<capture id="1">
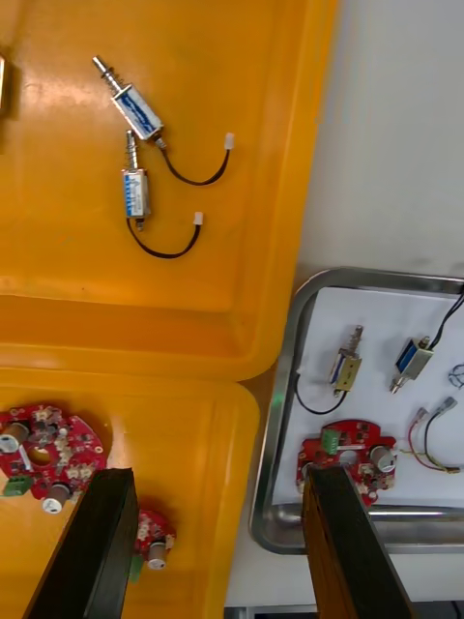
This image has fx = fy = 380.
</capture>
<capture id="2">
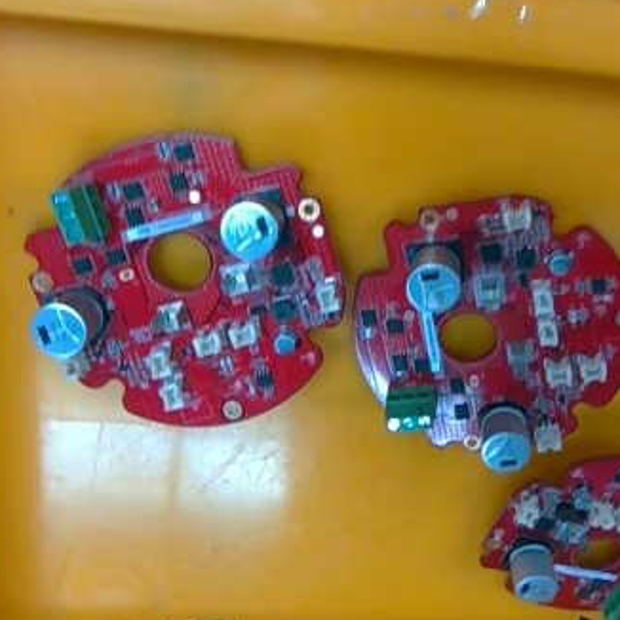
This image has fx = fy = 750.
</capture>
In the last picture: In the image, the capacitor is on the right.
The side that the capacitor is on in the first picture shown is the right.
